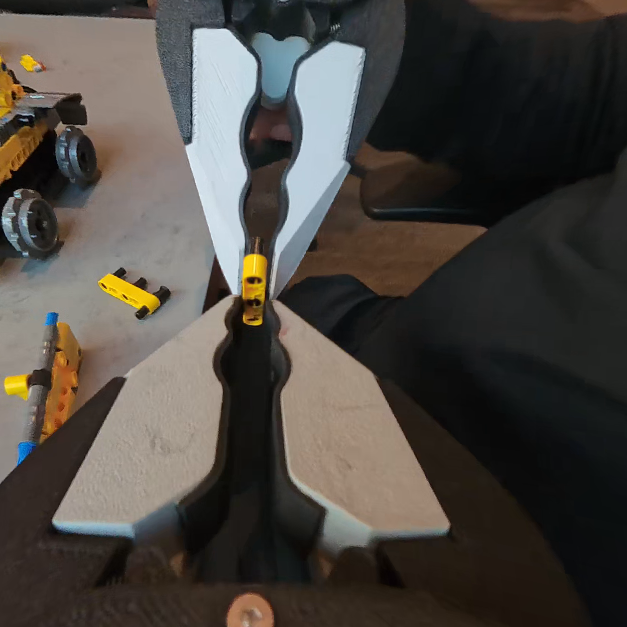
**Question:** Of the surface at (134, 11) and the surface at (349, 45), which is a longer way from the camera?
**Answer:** surface at (134, 11)

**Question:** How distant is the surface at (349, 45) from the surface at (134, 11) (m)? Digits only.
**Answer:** 0.665

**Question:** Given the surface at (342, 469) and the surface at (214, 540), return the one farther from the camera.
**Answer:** surface at (214, 540)

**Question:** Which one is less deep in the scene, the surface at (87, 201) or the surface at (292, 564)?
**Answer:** surface at (292, 564)

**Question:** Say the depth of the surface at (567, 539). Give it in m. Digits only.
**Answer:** 0.127

